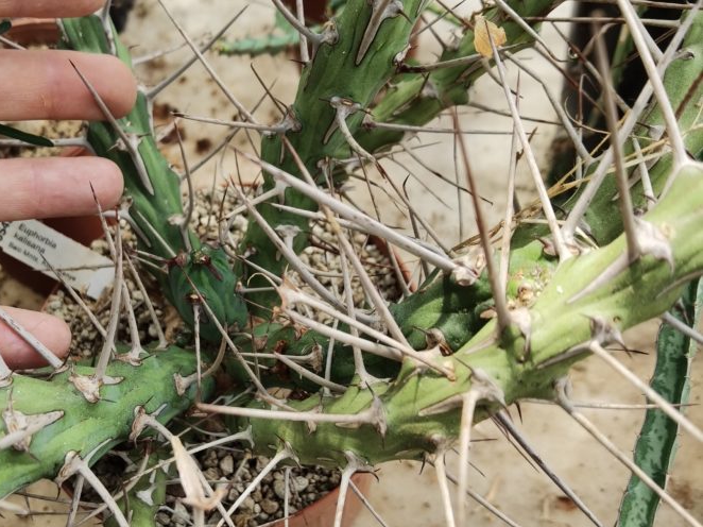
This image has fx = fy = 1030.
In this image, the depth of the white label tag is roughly 37.6cm.
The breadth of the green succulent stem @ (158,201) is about 1.7cm.
